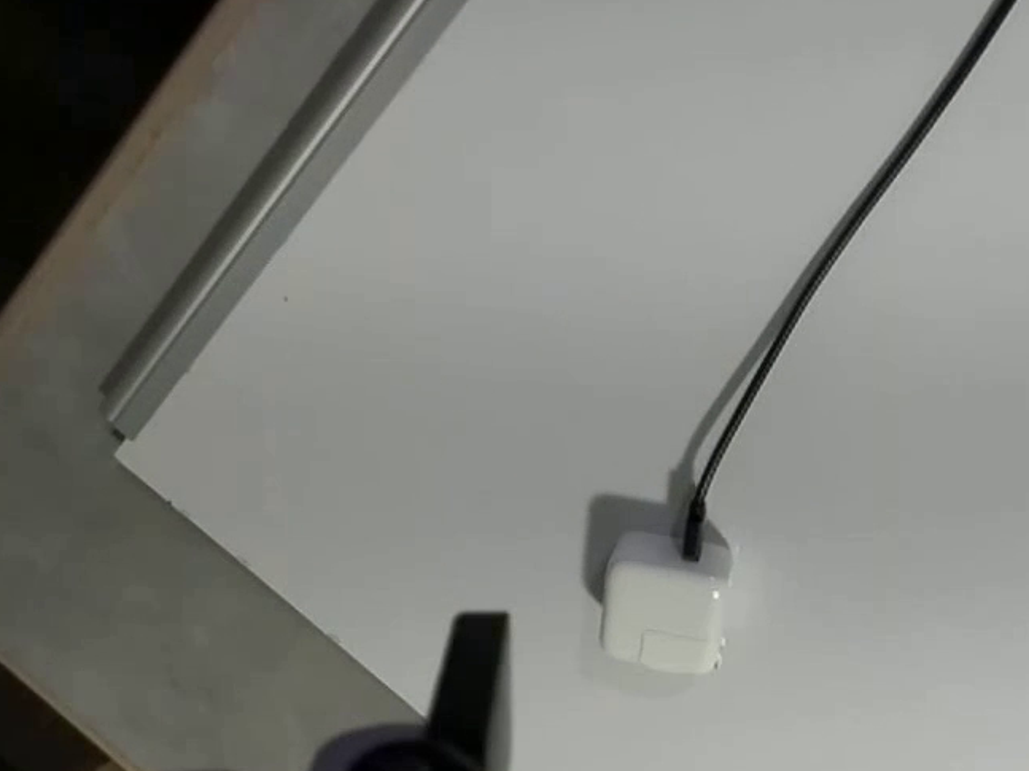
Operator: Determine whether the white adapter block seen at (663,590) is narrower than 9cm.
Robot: Yes
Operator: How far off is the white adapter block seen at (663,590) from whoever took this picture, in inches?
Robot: 16.6in
